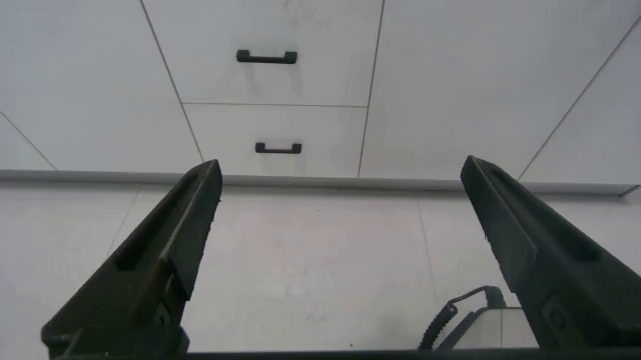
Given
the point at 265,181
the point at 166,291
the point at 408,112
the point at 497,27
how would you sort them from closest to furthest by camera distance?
the point at 166,291
the point at 497,27
the point at 408,112
the point at 265,181

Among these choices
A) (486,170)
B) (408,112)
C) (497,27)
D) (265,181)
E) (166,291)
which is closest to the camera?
(166,291)

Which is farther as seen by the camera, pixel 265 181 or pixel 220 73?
pixel 265 181

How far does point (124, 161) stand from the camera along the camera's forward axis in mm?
823

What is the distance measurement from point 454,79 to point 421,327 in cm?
52.1

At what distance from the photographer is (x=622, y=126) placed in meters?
0.688

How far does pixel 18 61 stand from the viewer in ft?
1.989

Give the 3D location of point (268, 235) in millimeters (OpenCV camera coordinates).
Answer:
(-127, 130, 855)

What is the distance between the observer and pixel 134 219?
2.867 ft

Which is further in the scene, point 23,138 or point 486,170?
point 23,138

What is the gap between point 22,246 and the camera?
818mm

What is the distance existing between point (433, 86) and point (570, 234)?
23.48 inches

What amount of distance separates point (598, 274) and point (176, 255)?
0.100 meters

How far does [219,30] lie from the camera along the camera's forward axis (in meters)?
0.553

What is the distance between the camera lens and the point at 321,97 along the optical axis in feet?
2.140

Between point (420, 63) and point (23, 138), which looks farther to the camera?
point (23, 138)

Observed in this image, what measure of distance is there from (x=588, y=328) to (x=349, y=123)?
0.653 metres

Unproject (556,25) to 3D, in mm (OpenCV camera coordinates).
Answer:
(386, -260, 527)

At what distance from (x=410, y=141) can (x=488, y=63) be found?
0.218m

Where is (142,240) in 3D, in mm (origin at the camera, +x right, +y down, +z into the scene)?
(-46, 14, 86)

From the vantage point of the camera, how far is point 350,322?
2.376 ft

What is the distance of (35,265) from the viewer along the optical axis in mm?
790

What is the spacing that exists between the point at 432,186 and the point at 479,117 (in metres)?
0.288
